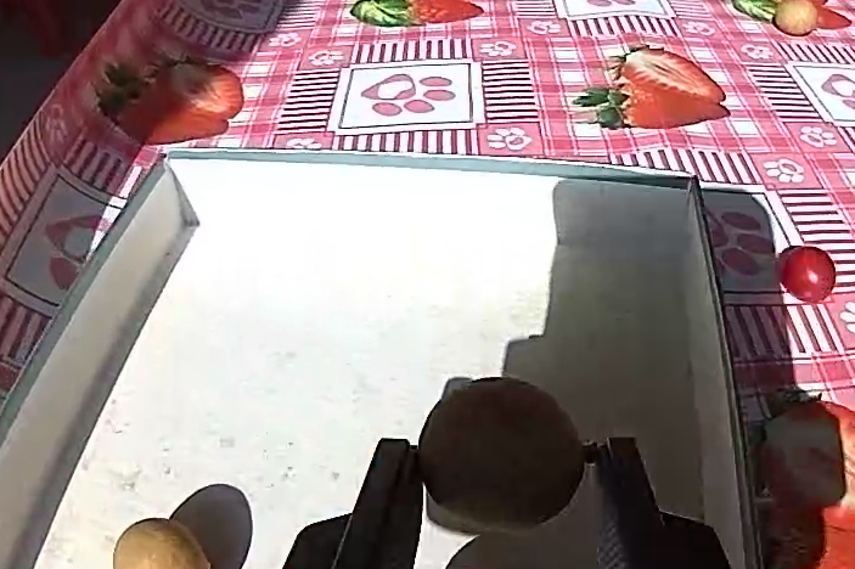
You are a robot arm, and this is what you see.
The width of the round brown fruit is 2.6 cm.
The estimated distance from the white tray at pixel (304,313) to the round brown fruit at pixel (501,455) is 16.2 cm.
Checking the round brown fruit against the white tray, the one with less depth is the round brown fruit.
